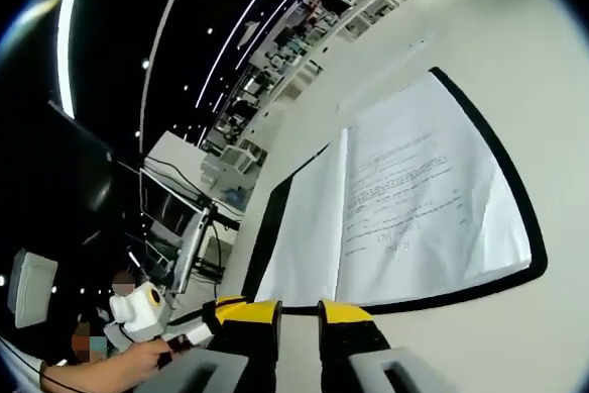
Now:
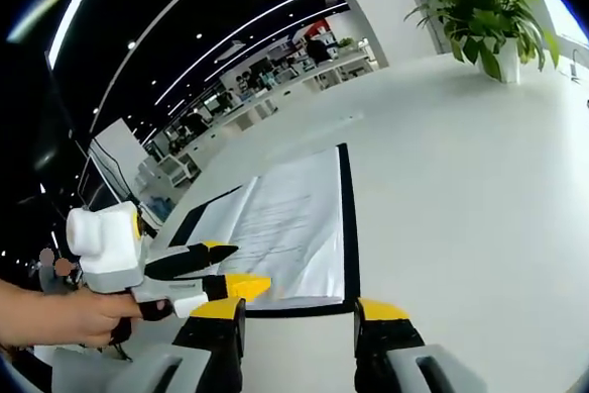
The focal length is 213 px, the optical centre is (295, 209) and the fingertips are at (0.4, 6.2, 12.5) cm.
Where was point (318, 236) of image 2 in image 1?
[477, 180]
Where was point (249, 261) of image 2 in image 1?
[386, 234]
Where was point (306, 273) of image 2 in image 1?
[486, 235]
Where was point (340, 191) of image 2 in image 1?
[468, 119]
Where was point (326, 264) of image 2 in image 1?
[504, 218]
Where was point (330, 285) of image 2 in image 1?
[520, 247]
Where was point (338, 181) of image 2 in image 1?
[458, 108]
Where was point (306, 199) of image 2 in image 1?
[427, 138]
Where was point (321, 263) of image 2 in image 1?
[497, 218]
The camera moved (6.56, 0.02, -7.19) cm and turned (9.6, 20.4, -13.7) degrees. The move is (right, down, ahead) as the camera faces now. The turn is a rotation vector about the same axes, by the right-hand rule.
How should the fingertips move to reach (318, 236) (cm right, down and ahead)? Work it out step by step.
Same point in image 1: (477, 180)
Lens distortion: too large to triangulate
Depth by eye ≈ 23.6 cm
Right of the camera = (x - centre x) * depth / focal length = (318 - 295) * 23.6 / 213 = 2.5 cm
Down from the camera = (y - centre y) * depth / focal length = (236 - 209) * 23.6 / 213 = 3.0 cm
Offset = (right, down, depth) - fingertips = (2.5, 3.0, 23.6) - (0.4, 6.2, 12.5) = (2.1, -3.2, 11.1) cm
If I closed now, would that point be between the fingertips? no
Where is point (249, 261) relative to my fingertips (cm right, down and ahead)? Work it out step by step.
Same point in image 1: (386, 234)
Lens distortion: too large to triangulate
Depth by eye ≈ 26.8 cm
Right of the camera ≈ -5.9 cm
Down from the camera ≈ 6.7 cm
Offset = (right, down, depth) - fingertips = (-5.9, 6.7, 26.8) - (0.4, 6.2, 12.5) = (-6.3, 0.5, 14.3) cm
If I closed now, would that point be between the fingertips? no
